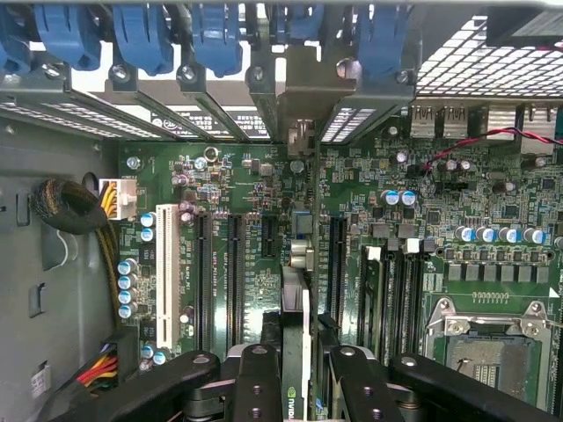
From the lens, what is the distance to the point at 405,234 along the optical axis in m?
0.206

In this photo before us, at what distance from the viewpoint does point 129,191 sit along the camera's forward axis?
202 millimetres

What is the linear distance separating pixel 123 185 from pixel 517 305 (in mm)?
245

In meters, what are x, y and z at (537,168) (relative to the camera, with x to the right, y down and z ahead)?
(0.151, -0.027, 0.202)

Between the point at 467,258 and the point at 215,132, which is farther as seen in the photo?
the point at 467,258

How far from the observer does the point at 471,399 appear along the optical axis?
0.081 m

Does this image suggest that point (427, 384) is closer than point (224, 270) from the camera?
Yes

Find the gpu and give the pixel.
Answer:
[297,302]

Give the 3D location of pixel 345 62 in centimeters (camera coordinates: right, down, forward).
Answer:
(1.8, -4.3, 9.7)

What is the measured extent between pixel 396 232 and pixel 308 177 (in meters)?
0.062

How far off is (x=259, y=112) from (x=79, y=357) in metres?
0.169

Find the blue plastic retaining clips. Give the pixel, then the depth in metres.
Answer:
(141,35), 0.086 metres

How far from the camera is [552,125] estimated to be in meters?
0.174

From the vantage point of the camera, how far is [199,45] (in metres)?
0.087

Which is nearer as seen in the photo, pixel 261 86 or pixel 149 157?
pixel 261 86

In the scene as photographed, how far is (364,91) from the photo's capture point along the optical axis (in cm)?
9.9

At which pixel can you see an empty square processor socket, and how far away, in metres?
[489, 352], 0.211 metres

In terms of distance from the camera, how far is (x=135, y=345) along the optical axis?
211 millimetres

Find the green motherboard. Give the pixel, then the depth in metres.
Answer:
(219, 175), 0.210 metres

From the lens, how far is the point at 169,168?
0.691 feet
